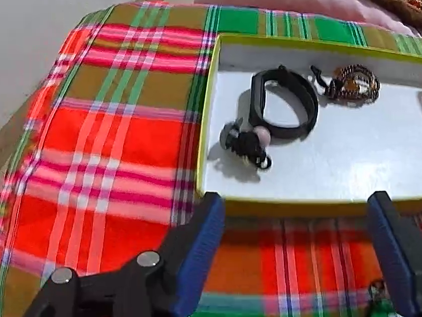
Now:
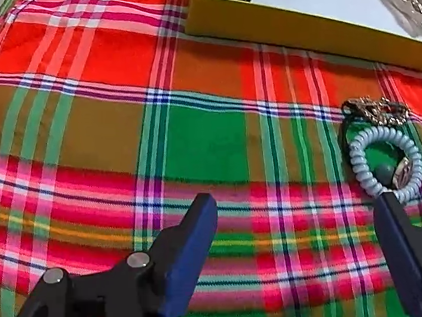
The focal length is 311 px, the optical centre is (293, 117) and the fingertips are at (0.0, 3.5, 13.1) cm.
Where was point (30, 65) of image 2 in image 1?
[48, 251]
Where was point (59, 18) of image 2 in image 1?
[68, 194]
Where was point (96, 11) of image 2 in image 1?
[104, 188]
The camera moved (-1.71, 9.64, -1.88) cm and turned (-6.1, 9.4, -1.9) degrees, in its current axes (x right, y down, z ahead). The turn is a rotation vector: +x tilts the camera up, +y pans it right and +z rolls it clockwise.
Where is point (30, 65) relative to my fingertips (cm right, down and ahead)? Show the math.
Match in image 1: (48, 251)
Lens distortion: too large to triangulate
Depth ≈ 13.6 cm
Right of the camera ≈ -16.0 cm
Down from the camera ≈ -3.2 cm
Offset = (right, down, depth) − fingertips = (-16.0, -3.2, 13.6) − (0.0, 3.5, 13.1) = (-16.0, -6.7, 0.5) cm
Would the fingertips close on that exact spot? no
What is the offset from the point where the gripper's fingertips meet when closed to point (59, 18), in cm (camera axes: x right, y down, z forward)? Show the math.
Match in image 1: (68, 194)
Lens distortion: too large to triangulate
Depth ≈ 16.1 cm
Right of the camera ≈ -16.1 cm
Down from the camera ≈ -6.8 cm
Offset = (right, down, depth) − fingertips = (-16.1, -6.8, 16.1) − (0.0, 3.5, 13.1) = (-16.1, -10.3, 3.0) cm
Would the fingertips close on that exact spot? no
